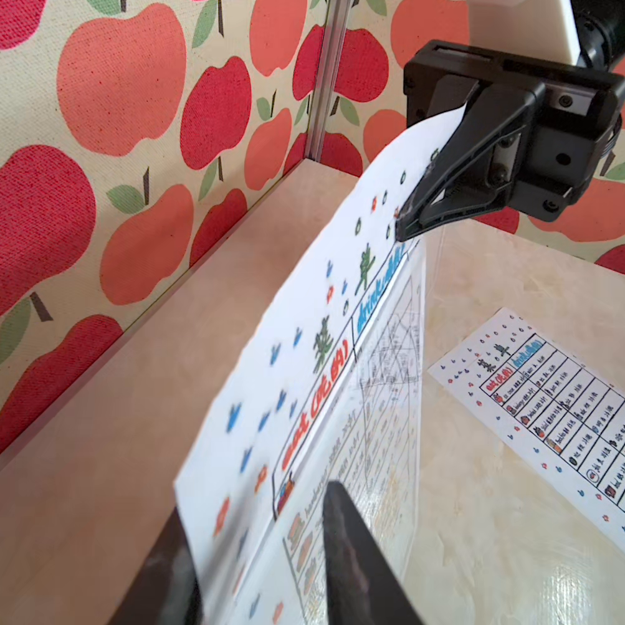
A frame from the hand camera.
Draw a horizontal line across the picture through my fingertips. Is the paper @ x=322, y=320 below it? no
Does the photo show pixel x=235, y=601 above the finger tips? no
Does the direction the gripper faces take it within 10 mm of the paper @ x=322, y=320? no
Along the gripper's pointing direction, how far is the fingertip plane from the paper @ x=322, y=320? 3.1 cm
